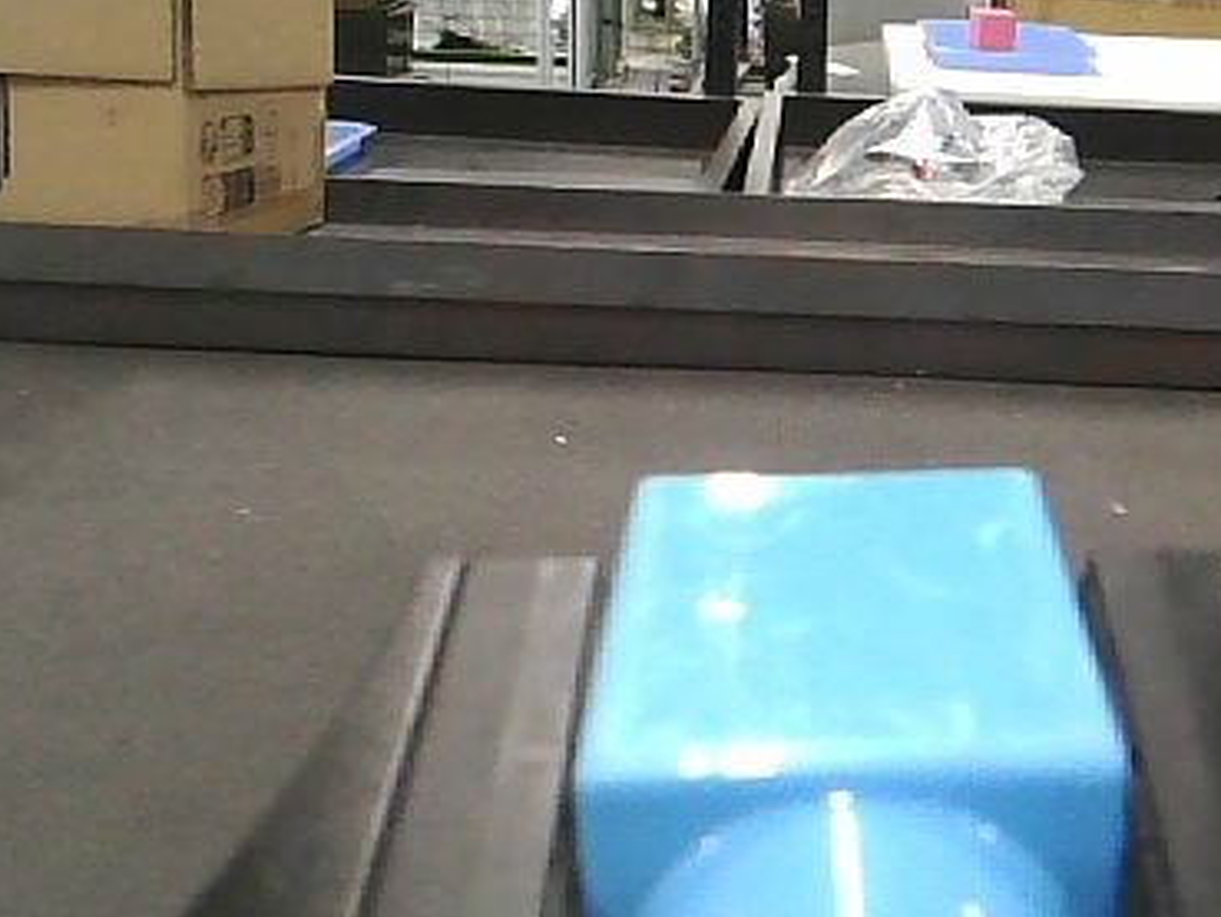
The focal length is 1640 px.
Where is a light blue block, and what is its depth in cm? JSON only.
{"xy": [845, 670], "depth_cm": 8.9}
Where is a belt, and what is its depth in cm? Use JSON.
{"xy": [110, 488], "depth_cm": 81.8}
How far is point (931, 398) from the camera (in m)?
0.969
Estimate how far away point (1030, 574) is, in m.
0.099
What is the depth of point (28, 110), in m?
0.992
